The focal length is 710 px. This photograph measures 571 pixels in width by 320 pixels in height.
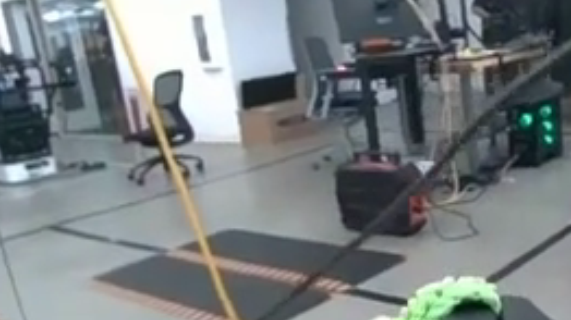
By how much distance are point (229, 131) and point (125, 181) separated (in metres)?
0.957

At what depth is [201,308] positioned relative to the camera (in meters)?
3.326

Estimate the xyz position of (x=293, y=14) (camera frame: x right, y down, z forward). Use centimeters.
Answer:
(10.0, -126.1, 634.3)

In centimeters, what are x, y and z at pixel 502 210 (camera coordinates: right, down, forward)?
(129.0, 29.5, 404.8)

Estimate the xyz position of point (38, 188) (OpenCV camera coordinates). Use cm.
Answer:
(-193.5, 24.5, 617.5)

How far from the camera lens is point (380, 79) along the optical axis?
4.563 meters

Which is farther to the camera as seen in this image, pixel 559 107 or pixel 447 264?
pixel 559 107

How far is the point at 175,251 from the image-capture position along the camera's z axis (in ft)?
13.922

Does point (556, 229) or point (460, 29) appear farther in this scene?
point (460, 29)

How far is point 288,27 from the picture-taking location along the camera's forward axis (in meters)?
6.388

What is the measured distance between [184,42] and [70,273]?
278.5 centimetres

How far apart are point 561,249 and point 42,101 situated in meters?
4.459

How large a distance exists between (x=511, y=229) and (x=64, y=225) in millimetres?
3165

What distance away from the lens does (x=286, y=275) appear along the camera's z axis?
11.623ft

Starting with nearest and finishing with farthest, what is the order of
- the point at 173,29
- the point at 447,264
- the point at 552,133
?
the point at 447,264 → the point at 552,133 → the point at 173,29

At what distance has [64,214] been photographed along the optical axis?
17.863 ft

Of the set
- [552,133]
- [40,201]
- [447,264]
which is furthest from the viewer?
[40,201]

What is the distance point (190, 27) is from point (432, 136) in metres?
2.656

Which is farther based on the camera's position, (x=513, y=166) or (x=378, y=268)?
(x=513, y=166)

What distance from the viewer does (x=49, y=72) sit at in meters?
6.004

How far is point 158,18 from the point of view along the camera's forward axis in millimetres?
6468

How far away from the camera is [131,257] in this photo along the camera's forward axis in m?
4.299

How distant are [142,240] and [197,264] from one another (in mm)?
768
